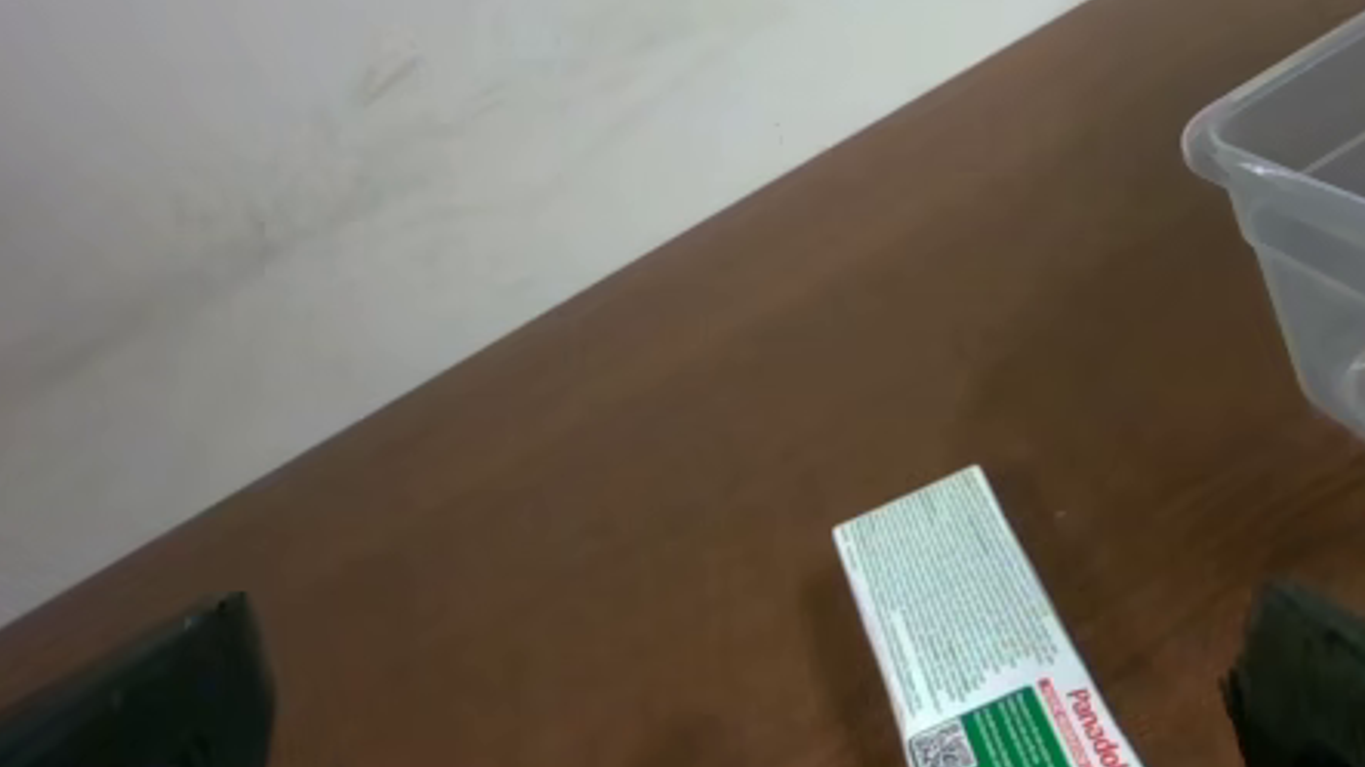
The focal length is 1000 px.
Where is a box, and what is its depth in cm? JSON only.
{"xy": [1021, 756], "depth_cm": 23.0}
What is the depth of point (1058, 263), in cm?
43.0
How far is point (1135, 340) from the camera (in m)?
0.370
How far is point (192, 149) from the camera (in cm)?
55.3
